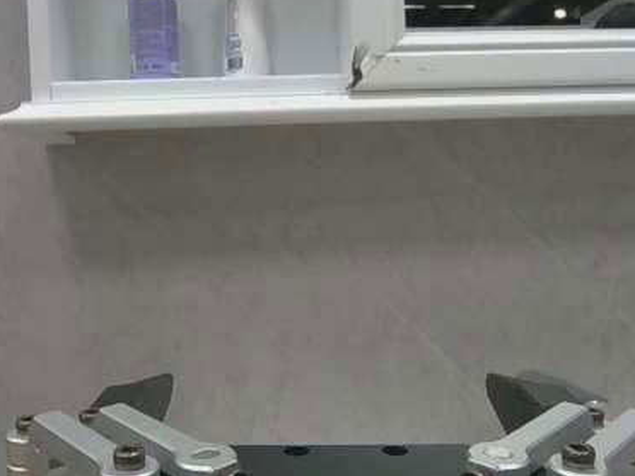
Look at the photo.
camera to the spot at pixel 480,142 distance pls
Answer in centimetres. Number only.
71.8
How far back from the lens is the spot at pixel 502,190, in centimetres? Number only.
72.2
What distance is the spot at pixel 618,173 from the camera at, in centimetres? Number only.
73.5
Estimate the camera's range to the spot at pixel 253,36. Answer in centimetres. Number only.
64.0
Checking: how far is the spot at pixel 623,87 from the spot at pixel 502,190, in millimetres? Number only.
158
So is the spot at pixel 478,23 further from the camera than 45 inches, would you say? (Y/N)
N
